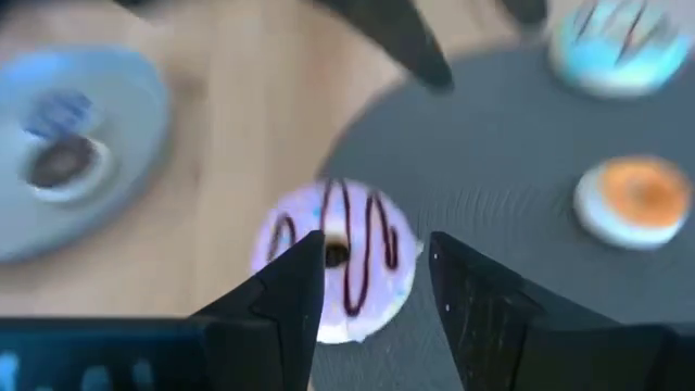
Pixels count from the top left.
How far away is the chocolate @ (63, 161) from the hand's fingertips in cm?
22.6 cm
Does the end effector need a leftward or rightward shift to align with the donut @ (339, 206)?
left
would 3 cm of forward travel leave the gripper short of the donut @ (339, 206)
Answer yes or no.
yes
